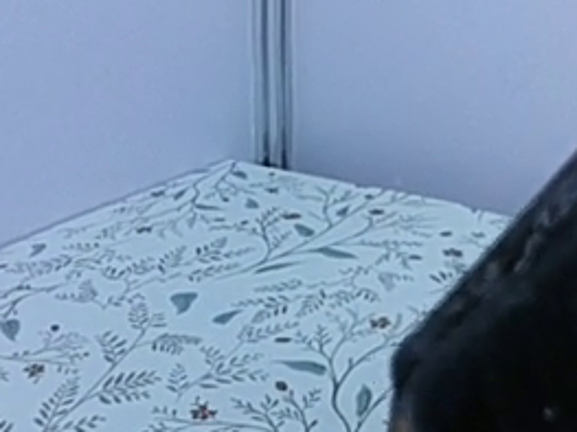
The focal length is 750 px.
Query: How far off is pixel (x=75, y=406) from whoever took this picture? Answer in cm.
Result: Close to 38.6cm.
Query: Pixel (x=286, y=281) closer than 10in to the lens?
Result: no
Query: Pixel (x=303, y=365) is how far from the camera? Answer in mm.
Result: Close to 420mm.
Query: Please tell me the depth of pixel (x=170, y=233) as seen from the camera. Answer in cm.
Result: 61.7cm.
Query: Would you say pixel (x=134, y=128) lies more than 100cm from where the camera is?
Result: no
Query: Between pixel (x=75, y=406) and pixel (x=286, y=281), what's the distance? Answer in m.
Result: About 0.187m apart.
